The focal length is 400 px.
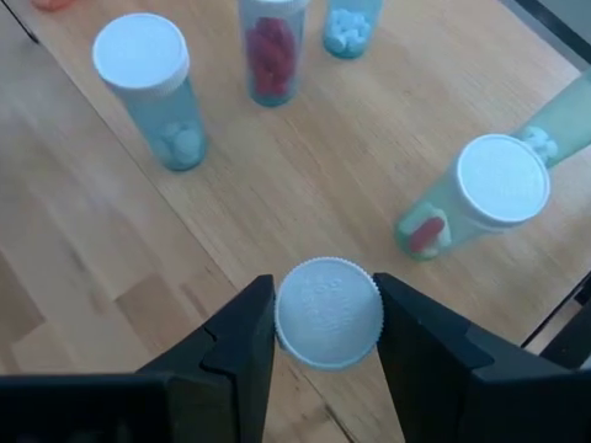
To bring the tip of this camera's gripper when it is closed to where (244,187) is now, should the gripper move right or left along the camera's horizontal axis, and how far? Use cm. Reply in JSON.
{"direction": "left", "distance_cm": 3.1}

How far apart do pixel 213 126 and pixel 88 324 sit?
7.77 inches

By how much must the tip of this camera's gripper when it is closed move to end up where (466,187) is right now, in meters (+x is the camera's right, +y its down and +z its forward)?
(0.037, -0.028, 0.000)

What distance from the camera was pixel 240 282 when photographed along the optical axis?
0.515ft

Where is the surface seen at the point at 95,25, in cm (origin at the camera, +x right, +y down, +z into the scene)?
(-9.5, -9.3, 18.6)

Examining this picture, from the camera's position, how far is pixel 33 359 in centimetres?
27.6

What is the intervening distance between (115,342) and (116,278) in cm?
4.6

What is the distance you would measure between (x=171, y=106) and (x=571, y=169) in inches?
6.89

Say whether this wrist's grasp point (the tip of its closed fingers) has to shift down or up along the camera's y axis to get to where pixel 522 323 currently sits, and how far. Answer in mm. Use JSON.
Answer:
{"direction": "down", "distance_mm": 22}

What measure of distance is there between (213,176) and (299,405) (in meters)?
0.19

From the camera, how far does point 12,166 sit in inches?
12.36

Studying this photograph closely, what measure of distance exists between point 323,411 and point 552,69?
25.2cm

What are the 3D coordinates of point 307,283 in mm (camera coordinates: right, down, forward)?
(3, 15, 96)

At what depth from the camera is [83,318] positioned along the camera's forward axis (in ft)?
0.94

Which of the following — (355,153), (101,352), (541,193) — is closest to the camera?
(541,193)

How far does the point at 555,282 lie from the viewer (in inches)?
6.53

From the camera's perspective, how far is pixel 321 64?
7.46 inches

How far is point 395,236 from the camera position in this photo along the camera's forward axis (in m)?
0.17

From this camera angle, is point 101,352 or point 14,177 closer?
point 101,352

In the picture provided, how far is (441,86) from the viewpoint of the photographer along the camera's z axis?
189mm

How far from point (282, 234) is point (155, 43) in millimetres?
83

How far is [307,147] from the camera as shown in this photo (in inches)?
6.93

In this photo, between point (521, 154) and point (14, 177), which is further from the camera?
point (14, 177)

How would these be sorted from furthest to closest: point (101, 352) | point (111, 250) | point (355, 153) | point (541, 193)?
point (111, 250) → point (101, 352) → point (355, 153) → point (541, 193)

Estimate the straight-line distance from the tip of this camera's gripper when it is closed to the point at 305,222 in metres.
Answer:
0.06

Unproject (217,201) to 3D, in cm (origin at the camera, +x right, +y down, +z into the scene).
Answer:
(-3.3, -0.8, 16.6)

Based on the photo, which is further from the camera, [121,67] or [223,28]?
[223,28]
